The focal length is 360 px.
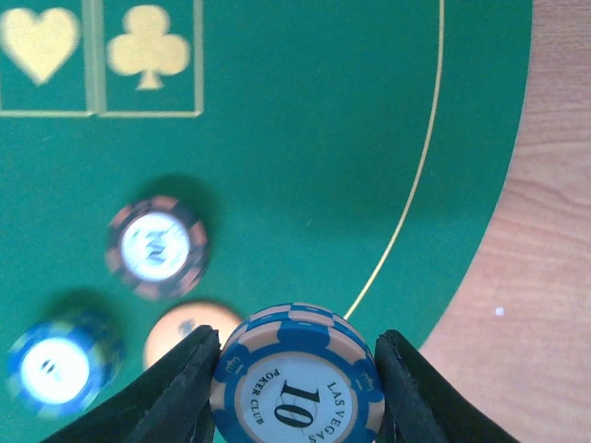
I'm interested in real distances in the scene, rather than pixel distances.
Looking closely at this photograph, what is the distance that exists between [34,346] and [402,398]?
148 millimetres

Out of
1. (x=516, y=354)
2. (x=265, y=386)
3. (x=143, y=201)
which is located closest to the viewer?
(x=265, y=386)

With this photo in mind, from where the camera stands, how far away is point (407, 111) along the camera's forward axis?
15.0cm

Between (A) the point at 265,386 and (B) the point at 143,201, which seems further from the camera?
(B) the point at 143,201

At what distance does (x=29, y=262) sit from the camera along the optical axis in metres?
0.159

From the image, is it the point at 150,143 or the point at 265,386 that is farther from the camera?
the point at 150,143

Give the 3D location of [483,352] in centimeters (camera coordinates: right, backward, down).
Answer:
(8.5, -16.3, 6.0)

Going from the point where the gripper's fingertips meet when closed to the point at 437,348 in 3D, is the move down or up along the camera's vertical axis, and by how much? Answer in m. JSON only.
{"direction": "down", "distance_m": 0.024}

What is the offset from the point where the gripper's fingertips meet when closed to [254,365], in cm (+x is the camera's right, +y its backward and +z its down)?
(-1.0, 1.5, -0.2)

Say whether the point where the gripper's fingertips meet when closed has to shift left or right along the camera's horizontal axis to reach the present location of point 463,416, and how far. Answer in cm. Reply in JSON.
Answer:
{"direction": "right", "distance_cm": 2.4}

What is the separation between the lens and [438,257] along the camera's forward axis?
157 millimetres

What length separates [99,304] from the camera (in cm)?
16.1

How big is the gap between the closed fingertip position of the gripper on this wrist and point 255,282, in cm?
6.6

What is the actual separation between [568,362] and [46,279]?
23.9 cm

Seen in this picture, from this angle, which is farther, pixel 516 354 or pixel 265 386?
pixel 516 354

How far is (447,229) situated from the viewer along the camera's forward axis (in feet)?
0.509

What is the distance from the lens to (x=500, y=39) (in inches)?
5.75

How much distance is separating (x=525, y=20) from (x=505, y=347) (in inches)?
5.51

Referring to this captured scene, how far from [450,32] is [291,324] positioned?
5.33 inches

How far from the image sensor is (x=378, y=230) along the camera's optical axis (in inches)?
6.13

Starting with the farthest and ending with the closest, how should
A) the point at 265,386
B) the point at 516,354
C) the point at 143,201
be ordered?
the point at 516,354, the point at 143,201, the point at 265,386

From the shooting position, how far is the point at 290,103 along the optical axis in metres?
0.150

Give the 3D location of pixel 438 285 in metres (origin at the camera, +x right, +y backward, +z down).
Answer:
(0.062, -0.158, 0.028)

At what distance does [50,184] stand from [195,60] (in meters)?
0.082

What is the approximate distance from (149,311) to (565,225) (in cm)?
18.7

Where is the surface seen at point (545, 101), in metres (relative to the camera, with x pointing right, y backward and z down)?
(0.105, -0.150, -0.050)

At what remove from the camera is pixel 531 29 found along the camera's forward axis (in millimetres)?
146
